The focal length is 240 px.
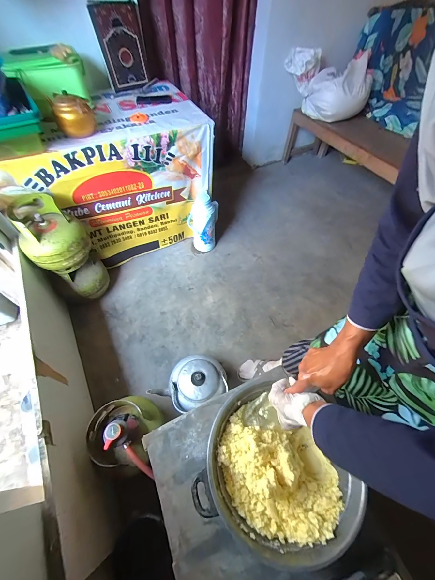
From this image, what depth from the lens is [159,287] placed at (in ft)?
4.360

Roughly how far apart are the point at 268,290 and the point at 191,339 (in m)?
0.503

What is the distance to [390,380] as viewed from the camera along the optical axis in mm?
437

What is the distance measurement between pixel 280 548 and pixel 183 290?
1.050 metres

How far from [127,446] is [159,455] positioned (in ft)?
0.664

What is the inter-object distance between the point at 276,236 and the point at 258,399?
1.230 metres

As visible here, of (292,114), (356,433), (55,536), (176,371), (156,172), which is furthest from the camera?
(292,114)

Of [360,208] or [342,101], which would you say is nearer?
[342,101]

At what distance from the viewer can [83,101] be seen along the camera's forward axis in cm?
89.5

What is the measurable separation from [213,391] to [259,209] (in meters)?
1.291

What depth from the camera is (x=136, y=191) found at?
1.147 meters

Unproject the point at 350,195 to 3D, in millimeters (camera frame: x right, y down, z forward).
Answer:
(1006, -713, 1785)

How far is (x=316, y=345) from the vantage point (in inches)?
27.18

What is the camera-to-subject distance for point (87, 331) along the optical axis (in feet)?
3.707

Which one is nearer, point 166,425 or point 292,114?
point 166,425

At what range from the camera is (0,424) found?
980 millimetres

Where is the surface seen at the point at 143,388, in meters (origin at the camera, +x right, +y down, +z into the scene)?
(-0.324, 0.432, 1.042)

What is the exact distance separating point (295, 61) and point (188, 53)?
64.3 cm

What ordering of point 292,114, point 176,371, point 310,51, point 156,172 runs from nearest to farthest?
point 176,371 < point 156,172 < point 310,51 < point 292,114

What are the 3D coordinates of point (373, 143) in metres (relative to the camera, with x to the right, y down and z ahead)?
(1.020, -0.962, 1.549)

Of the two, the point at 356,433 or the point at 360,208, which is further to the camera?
the point at 360,208

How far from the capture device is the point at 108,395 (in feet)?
3.283

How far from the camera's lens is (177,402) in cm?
89.0
